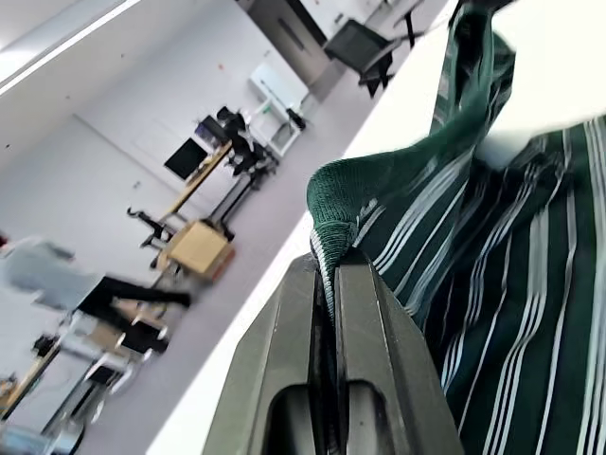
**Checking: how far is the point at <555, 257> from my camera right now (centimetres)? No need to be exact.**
20 cm.

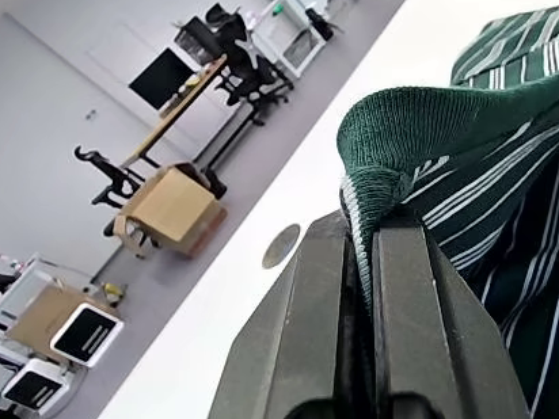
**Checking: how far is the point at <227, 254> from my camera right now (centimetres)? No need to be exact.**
58 cm.

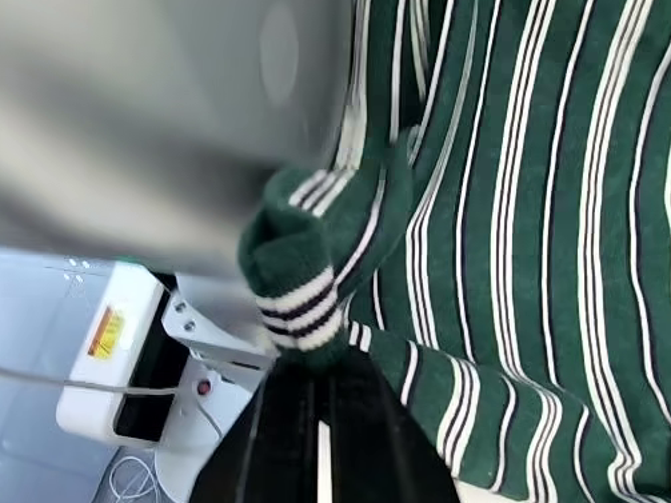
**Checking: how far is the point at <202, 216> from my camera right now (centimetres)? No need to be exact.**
13 cm.

